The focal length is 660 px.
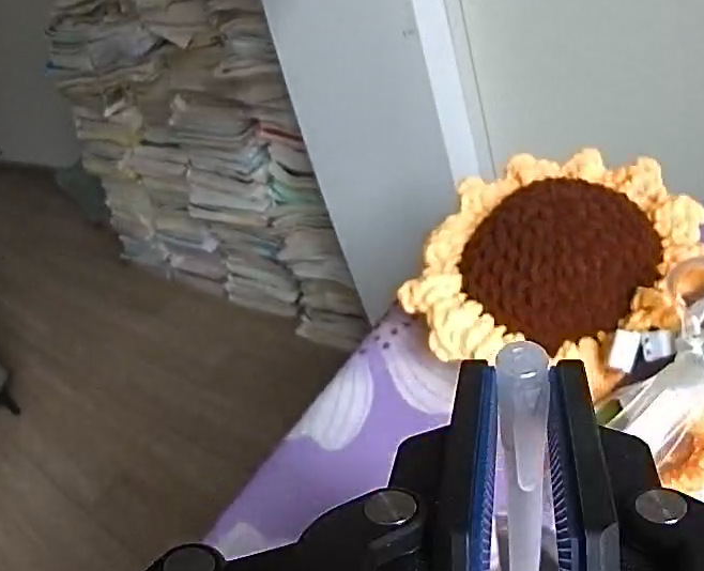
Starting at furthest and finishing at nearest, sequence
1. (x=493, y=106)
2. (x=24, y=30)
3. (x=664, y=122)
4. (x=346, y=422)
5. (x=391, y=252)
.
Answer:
(x=24, y=30) > (x=391, y=252) > (x=493, y=106) > (x=664, y=122) > (x=346, y=422)

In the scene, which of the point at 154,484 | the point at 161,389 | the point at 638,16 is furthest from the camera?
the point at 161,389

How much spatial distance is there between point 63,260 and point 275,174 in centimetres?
111.6

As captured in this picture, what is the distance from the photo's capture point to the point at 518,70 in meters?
0.712

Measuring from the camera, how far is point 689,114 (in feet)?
2.019

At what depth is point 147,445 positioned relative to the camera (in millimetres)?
1236

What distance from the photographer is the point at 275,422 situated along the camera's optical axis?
1.192m

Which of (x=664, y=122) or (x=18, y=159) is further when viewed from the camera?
(x=18, y=159)

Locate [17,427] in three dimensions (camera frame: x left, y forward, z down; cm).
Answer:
(79.6, 138.3, 34.0)

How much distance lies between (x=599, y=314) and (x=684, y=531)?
320mm

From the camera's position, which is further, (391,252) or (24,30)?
(24,30)

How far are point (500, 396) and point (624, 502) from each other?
0.132 feet

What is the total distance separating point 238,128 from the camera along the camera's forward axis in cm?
114.3

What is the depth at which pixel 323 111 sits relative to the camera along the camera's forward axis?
849 mm

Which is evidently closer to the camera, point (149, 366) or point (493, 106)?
point (493, 106)

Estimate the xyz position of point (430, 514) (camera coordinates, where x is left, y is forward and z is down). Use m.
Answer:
(-0.009, 0.082, 0.030)

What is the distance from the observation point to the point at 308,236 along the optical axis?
1184 mm

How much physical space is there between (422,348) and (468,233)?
88 millimetres

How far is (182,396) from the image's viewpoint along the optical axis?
4.320 ft

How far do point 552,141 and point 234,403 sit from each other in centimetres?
80.5

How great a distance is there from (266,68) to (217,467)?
68.0 cm

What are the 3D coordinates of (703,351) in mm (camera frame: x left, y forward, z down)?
(-188, 322, 40)

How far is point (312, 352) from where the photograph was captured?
1.315 m
